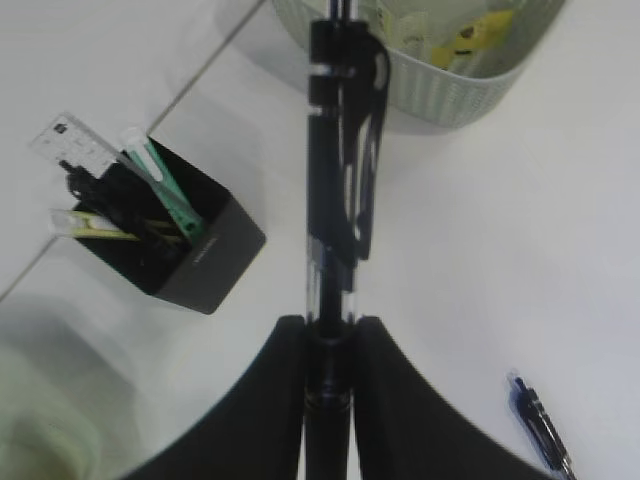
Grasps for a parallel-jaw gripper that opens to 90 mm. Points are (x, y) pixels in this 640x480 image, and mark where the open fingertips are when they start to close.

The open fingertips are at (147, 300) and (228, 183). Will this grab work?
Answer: Yes

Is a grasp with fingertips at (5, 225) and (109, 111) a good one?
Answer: No

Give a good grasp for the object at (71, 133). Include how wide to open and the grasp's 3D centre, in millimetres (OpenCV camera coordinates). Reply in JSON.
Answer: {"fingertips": [[100, 270], [190, 154]], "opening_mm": 90, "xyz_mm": [-108, -8, 308]}

